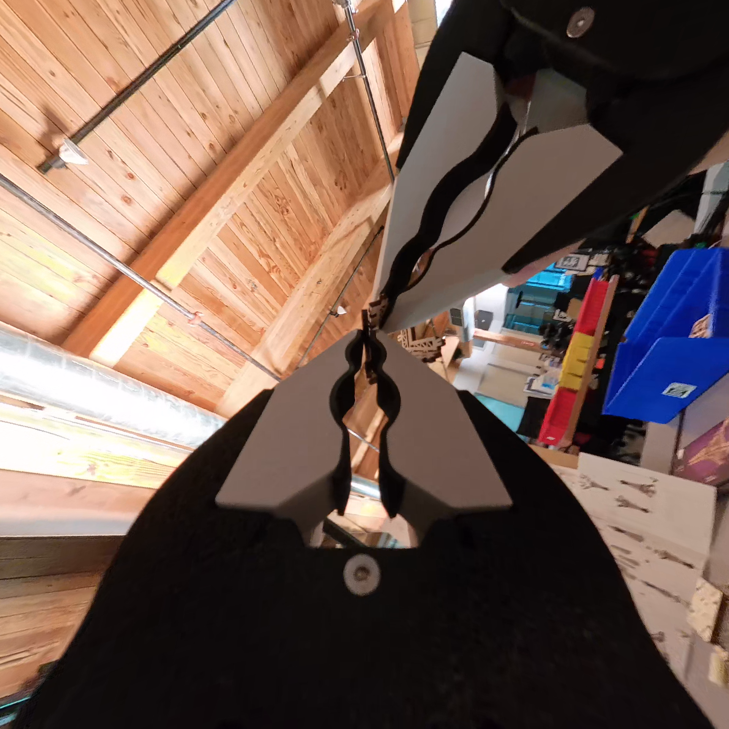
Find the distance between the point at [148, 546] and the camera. 57 mm
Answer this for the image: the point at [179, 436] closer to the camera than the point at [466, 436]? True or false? false
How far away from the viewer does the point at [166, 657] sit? 41 mm
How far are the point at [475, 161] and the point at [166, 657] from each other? 145 mm
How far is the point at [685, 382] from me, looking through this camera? 517 mm
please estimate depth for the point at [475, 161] 108 mm
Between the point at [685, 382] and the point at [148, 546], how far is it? 743 mm
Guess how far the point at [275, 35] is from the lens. 2381 mm
